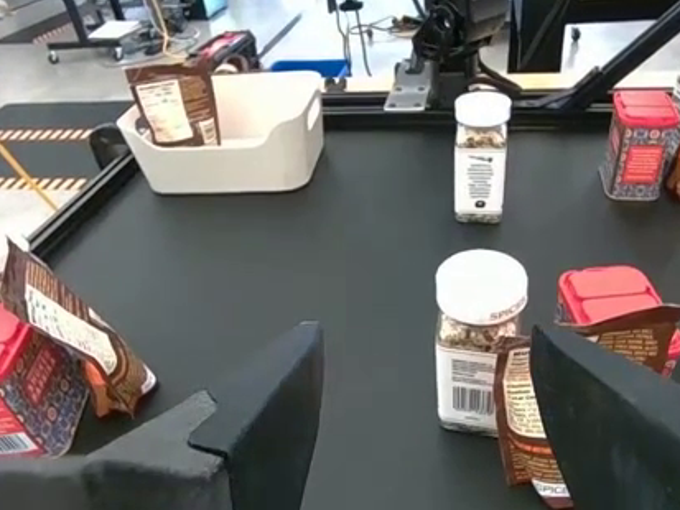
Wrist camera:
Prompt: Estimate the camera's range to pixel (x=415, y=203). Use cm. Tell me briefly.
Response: 51.7 cm from the camera.

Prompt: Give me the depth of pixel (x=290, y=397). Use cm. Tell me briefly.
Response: It's roughly 8.2 cm from the lens.

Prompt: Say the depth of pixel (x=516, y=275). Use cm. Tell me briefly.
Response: Close to 25.8 cm.

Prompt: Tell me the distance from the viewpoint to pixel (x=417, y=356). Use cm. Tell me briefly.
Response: About 36.5 cm from the camera.

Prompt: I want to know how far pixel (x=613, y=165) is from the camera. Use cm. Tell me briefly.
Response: About 47.0 cm from the camera.

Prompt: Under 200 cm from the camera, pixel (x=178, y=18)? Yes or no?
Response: no

